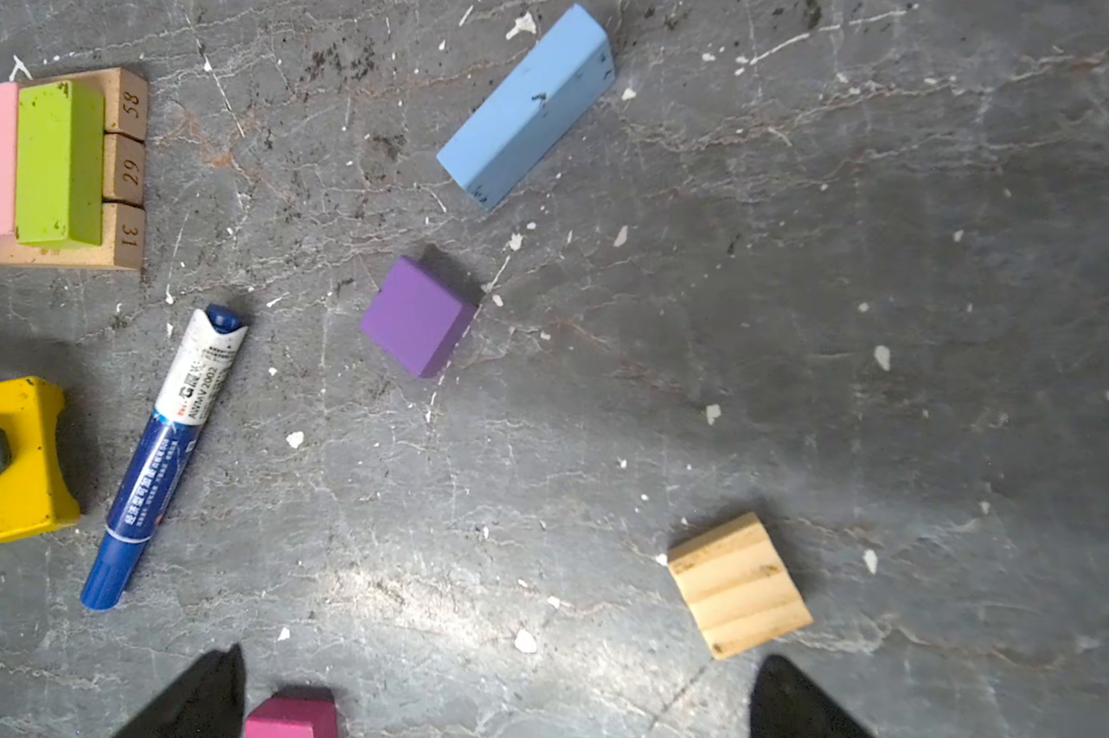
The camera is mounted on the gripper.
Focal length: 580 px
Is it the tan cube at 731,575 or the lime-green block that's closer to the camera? tan cube
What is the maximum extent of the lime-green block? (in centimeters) 6.3
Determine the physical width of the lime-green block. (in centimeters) 3.2
